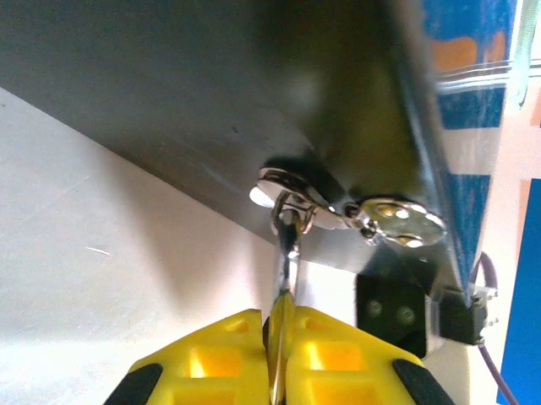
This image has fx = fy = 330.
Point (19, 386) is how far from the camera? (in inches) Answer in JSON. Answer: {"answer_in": 3.3}
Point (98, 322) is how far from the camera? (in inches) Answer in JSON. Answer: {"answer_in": 3.8}
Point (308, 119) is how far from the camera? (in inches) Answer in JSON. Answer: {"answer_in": 2.2}
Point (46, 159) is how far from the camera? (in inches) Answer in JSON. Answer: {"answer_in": 3.2}
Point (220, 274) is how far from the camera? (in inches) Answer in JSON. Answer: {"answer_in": 5.5}
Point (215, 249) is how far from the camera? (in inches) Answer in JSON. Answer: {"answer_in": 5.3}
